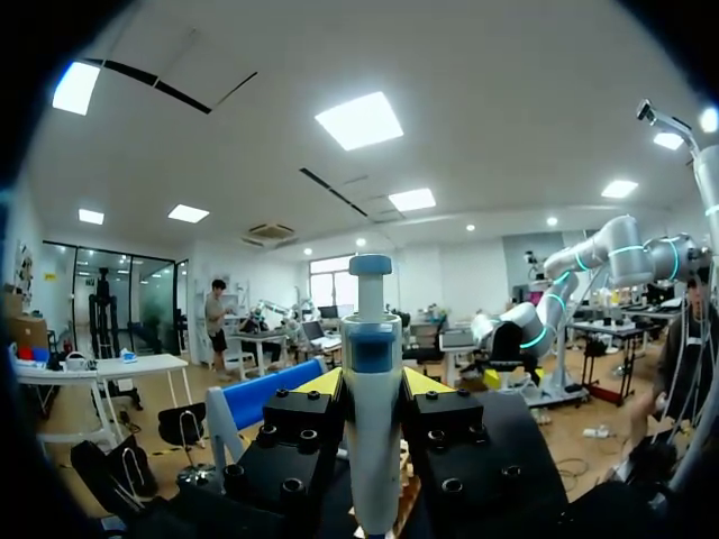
[request] How far from the camera would you say the pipette near <372, 392> is? Tell me briefly.
[reply] Roughly 0.08 meters.
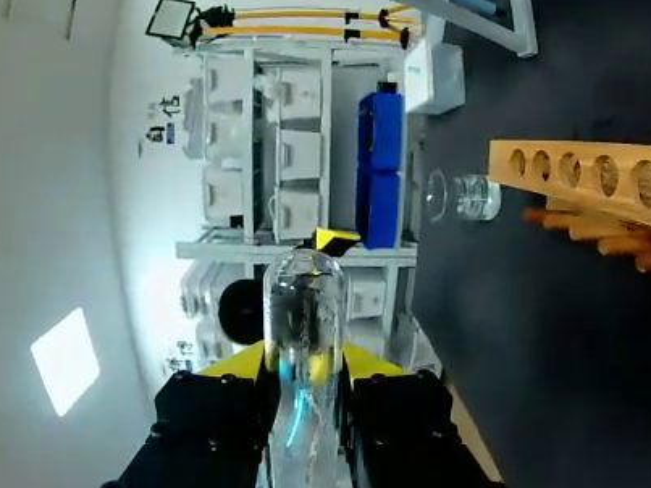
[request] How far from the camera would you say the spot at <33, 309> is? Tell me briefly.
[reply] Roughly 1.48 meters.
